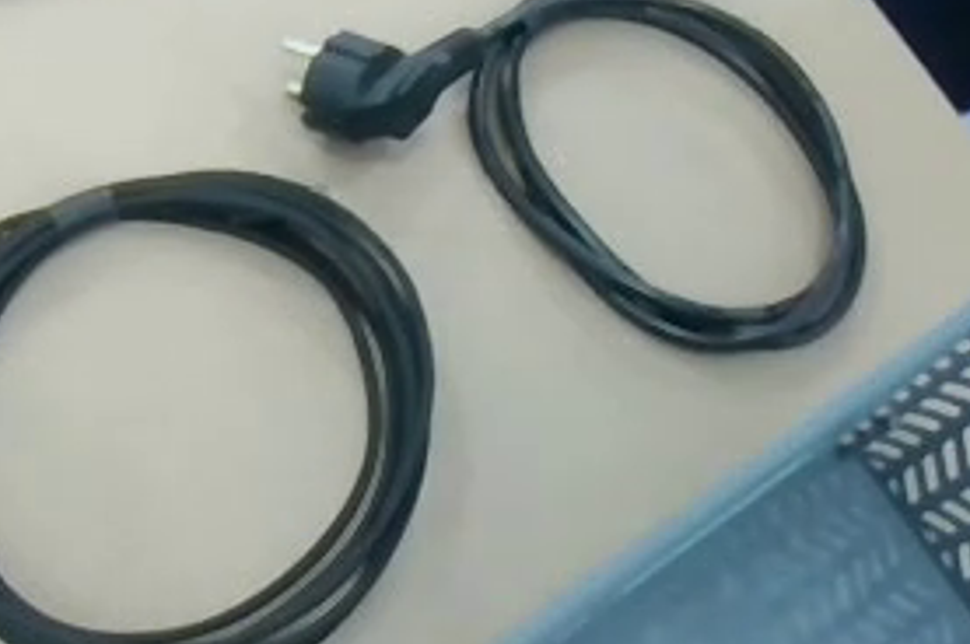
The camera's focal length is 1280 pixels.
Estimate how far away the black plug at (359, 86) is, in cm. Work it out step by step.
Real span ≈ 5.9 cm
Opposite edges: (290, 89), (451, 84)
Apparent span = √((451 − 290)² + (89 − 84)²) = 161 px
Depth = focal length × real span ÷ apparent span = 1280 × 5.9 ÷ 161 = 46.9 cm
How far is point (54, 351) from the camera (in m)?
0.42
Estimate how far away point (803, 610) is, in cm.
42.7
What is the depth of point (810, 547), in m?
0.43
